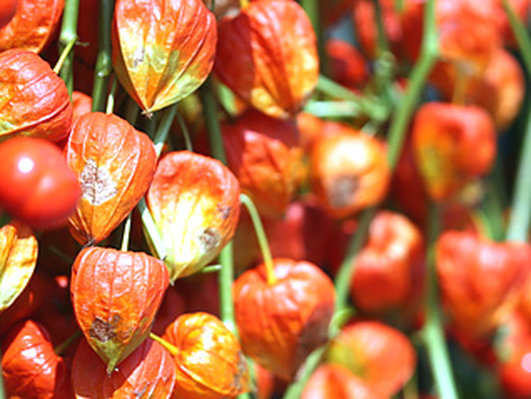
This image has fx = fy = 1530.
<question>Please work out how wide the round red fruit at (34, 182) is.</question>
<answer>~33 millimeters.</answer>
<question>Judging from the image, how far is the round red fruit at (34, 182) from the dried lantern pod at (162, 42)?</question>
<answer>~103 millimeters.</answer>
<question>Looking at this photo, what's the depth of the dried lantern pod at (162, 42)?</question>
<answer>~576 millimeters.</answer>
